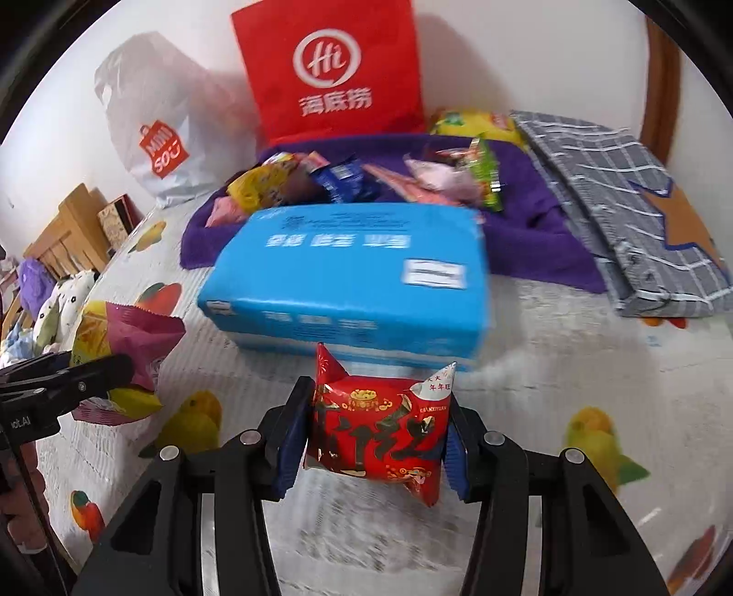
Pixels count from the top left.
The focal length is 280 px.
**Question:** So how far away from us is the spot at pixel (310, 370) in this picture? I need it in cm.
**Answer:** 16.5 centimetres.

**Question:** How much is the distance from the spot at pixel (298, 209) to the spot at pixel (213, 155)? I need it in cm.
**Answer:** 28.9 centimetres.

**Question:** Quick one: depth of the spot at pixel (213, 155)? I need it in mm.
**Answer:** 316 millimetres.

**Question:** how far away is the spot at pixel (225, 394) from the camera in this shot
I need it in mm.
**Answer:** 160 millimetres.

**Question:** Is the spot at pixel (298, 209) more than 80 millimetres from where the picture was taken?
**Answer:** Yes.

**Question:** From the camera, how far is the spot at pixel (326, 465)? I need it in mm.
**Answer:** 88 millimetres.

